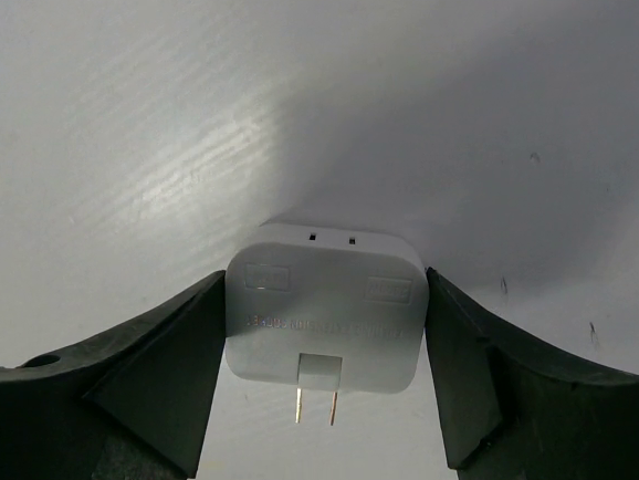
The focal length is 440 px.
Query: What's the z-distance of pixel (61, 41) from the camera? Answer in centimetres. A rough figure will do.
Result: 14 centimetres
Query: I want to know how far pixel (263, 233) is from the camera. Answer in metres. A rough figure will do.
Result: 0.14 metres
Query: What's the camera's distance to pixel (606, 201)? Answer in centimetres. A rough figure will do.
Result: 13 centimetres
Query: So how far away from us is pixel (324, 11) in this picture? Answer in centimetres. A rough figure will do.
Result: 13 centimetres
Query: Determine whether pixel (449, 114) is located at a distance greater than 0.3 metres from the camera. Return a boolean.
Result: False
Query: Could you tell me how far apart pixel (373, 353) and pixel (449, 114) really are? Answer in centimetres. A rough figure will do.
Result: 8 centimetres
